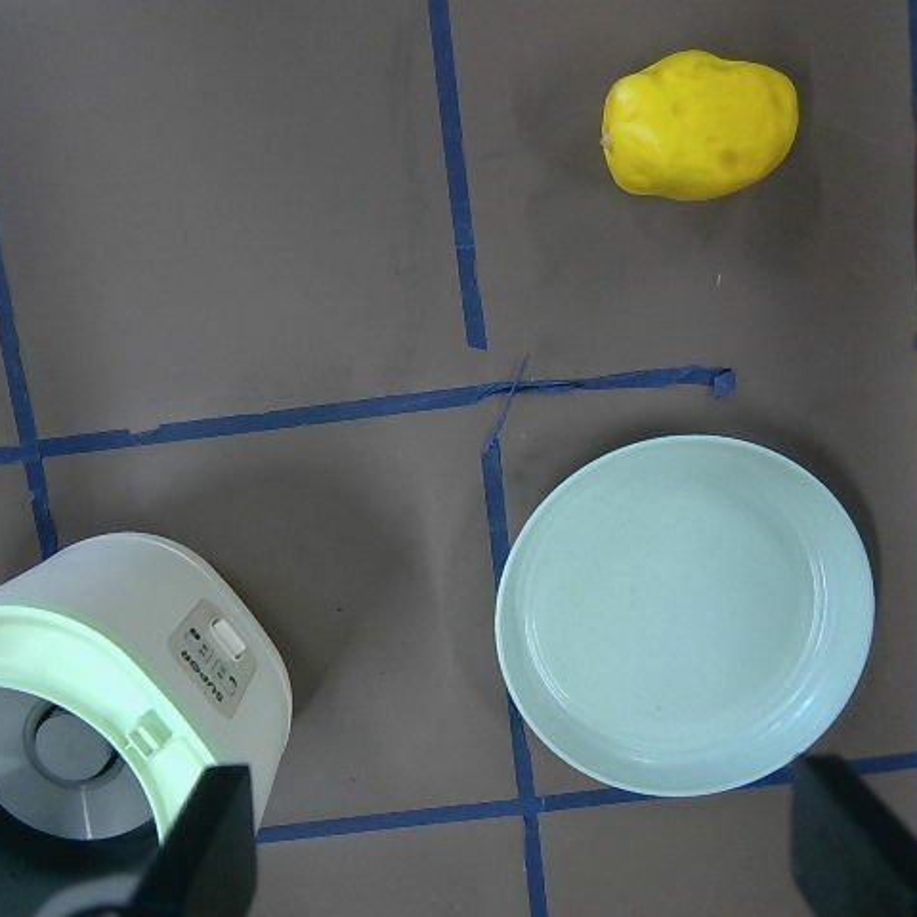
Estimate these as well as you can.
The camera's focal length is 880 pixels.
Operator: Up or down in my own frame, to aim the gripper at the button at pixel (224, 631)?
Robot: down
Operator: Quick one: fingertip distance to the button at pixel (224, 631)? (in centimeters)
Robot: 27.9
